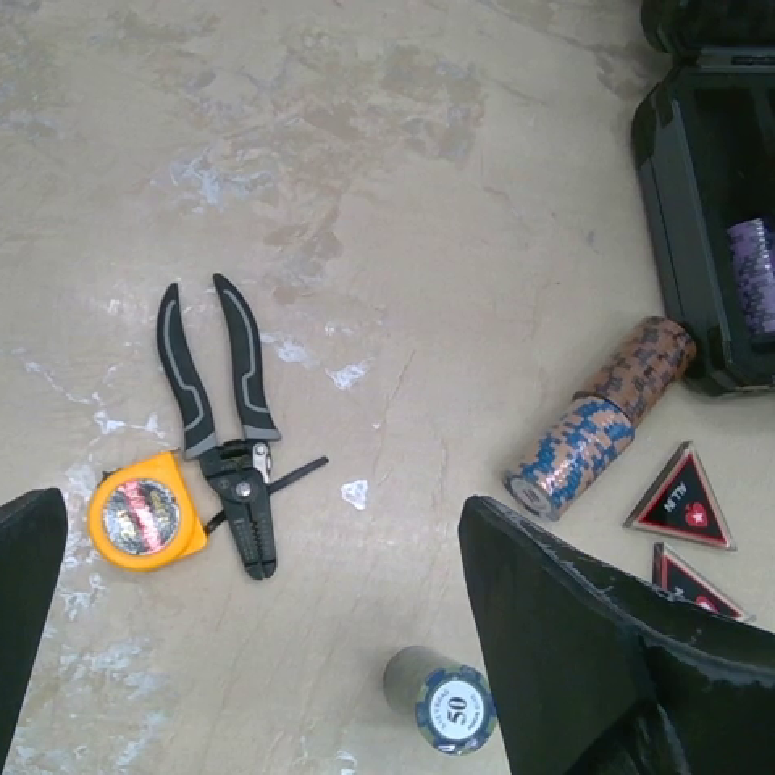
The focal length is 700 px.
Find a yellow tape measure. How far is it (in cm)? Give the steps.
Position in the image: (147, 532)
Edge pixels: (90, 538), (189, 498)
Size in pixels = √((189 − 90)² + (538 − 498)²) = 107 px
True size ≈ 5.5 cm
Distance = focal length × true size ÷ size in pixels = 700 × 5.5 ÷ 107 = 36.0 cm
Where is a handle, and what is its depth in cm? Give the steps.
Position in the image: (246, 356)
Edge pixels: (230, 283), (262, 439)
Size in pixels = √((262 − 230)² + (439 − 283)²) = 159 px
True size ≈ 9.6 cm
Distance = focal length × true size ÷ size in pixels = 700 × 9.6 ÷ 159 = 42.3 cm
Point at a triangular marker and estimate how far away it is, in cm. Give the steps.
Position in the image: (674, 512)
Edge pixels: (679, 537), (697, 457)
Size in pixels = √((697 − 679)² + (537 − 457)²) = 82 px
True size ≈ 5.1 cm
Distance = focal length × true size ÷ size in pixels = 700 × 5.1 ÷ 82 = 43.5 cm
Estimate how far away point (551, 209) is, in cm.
46.3
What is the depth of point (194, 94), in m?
0.451
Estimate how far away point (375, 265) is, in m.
0.440
